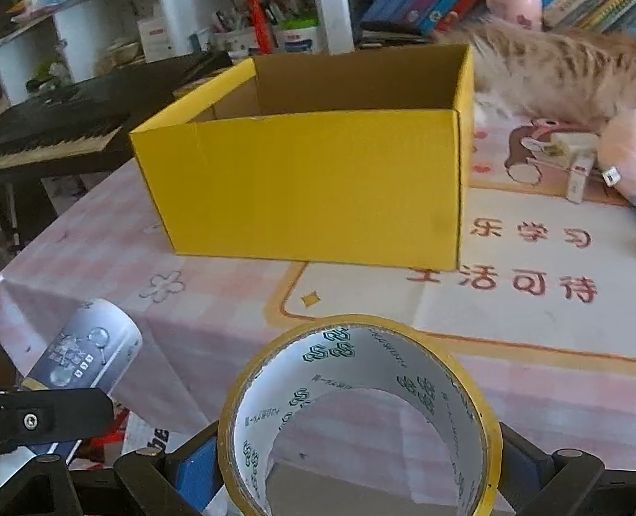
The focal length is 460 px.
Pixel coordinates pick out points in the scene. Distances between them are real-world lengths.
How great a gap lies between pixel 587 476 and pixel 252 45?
3.413 ft

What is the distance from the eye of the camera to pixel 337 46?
75.3 cm

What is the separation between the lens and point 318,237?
328 millimetres

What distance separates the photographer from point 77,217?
513mm

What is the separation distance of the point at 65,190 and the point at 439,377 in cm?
162.0

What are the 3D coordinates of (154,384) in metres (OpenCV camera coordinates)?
(-0.154, 0.114, 0.402)

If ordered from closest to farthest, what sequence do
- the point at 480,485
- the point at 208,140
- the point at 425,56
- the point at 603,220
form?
1. the point at 480,485
2. the point at 208,140
3. the point at 603,220
4. the point at 425,56

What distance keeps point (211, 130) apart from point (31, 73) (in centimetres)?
147.8

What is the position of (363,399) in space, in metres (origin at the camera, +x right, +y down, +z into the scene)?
(0.028, 0.088, 0.279)

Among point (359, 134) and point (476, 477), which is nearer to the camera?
point (476, 477)

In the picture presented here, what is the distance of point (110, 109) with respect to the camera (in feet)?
2.68

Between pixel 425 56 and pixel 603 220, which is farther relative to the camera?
pixel 425 56

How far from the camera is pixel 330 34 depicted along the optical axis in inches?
29.16

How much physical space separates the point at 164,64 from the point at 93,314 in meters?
0.89

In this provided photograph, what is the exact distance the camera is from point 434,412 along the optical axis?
0.14 metres

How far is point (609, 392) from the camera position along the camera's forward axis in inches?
8.40

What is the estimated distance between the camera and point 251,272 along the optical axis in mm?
353
